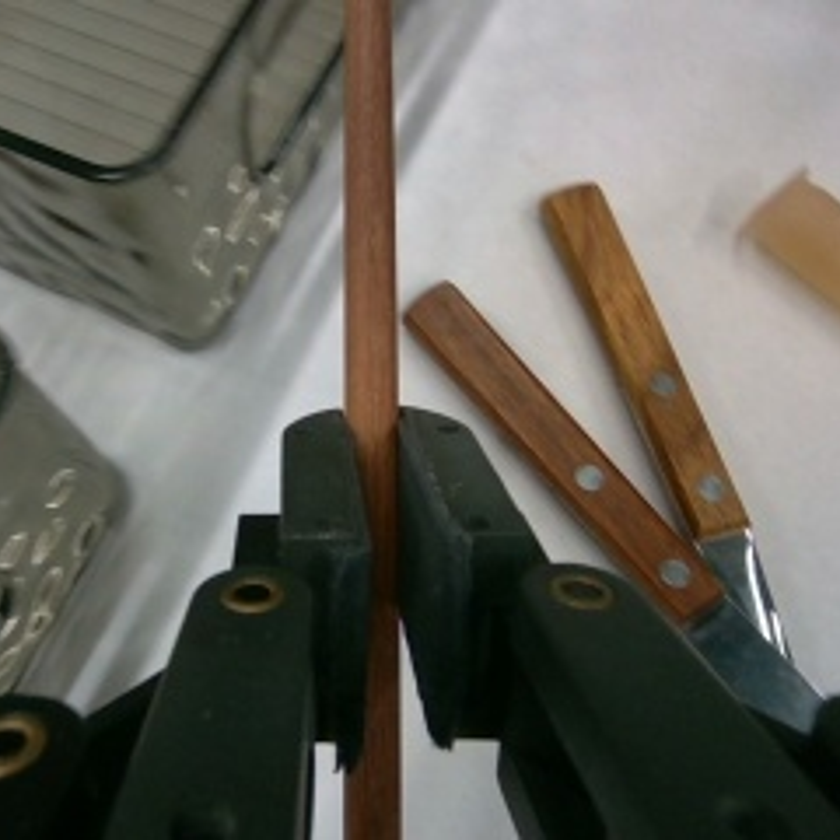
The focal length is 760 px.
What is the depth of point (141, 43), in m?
0.237
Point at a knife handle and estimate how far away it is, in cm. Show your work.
Position in the image: (491, 376)
Edges: (422, 300), (706, 610)
Size in the image = sqrt((706 - 422)^2 + (610 - 300)^2) = 420 px
Real size: about 9.6 cm
Distance = focal length * real size / size in the image = 760 * 9.6 / 420 = 17.4 cm
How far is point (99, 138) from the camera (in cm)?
22.4
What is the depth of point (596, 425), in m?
0.192
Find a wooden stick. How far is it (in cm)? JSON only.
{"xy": [372, 404], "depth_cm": 9.3}
